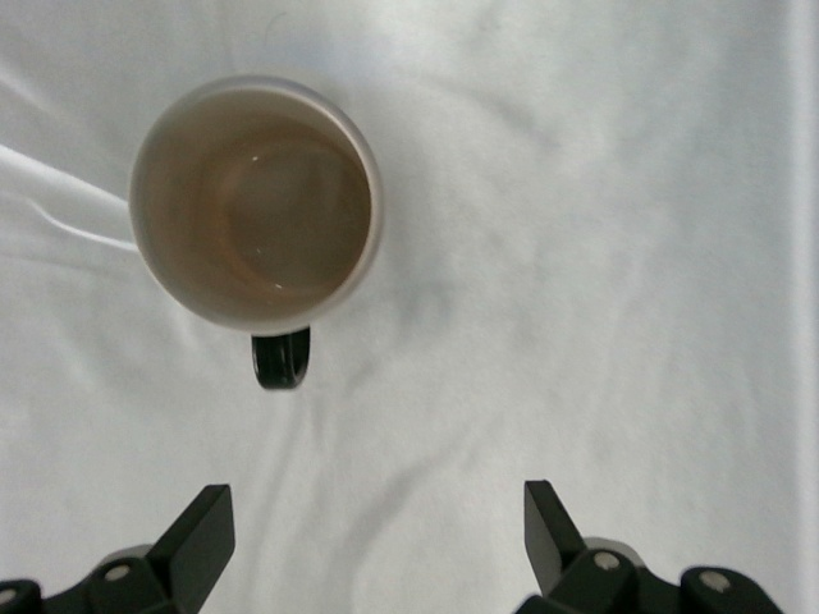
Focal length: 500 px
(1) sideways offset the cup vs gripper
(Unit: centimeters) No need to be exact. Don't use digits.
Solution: Seven centimetres left.
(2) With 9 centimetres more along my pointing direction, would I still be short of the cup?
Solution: Yes.
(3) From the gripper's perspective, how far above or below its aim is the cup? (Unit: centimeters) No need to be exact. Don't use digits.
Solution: Eleven centimetres up.
